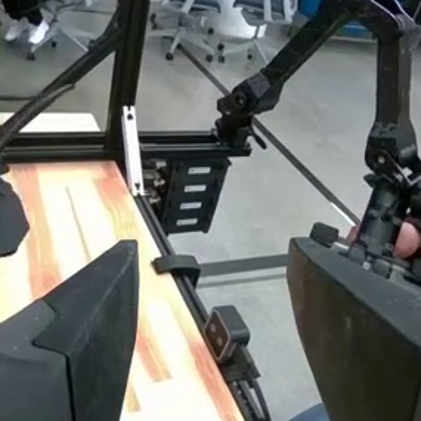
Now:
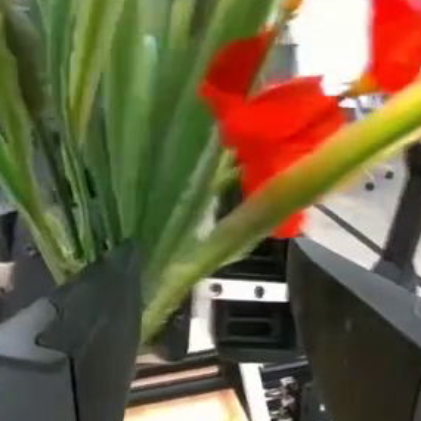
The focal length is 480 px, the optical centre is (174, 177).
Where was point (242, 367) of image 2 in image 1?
[124, 136]
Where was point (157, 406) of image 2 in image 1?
[45, 163]
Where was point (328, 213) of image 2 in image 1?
[221, 88]
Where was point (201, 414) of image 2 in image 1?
[83, 171]
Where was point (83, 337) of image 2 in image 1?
on the gripper
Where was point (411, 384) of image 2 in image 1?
on the gripper
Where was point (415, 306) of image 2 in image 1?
on the gripper
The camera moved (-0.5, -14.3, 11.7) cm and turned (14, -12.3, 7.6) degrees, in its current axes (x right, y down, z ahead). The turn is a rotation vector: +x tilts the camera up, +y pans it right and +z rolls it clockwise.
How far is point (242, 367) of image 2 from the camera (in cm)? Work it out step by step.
Match in image 1: (124, 136)
Lens distortion: small
With the camera's turn undone = (124, 136) rotated by (-14, 12.3, -7.6) degrees = (231, 254)
Parallax in y = 254 - 367 = -113 px
Pixels from centre = 254 - 177 = 77 px
Depth = (focal length × move down - pixels from centre × move ahead) / parallax = (480 × (-14.3) - 77 × 11.7) / (-113) = (-6864 - 900.9) / (-113) = -7764.9 / (-113) = 68.7 cm
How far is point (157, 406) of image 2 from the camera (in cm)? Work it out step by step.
Match in image 1: (45, 163)
Lens distortion: small
With the camera's turn undone = (45, 163) rotated by (-14, 12.3, -7.6) degrees = (156, 291)
Parallax in y = 291 - 406 = -115 px
Pixels from centre = 291 - 177 = 114 px
Depth = (focal length × move down - pixels from centre × move ahead) / parallax = (480 × (-14.3) - 114 × 11.7) / (-115) = (-6864 - 1333.8) / (-115) = -8197.8 / (-115) = 71.3 cm
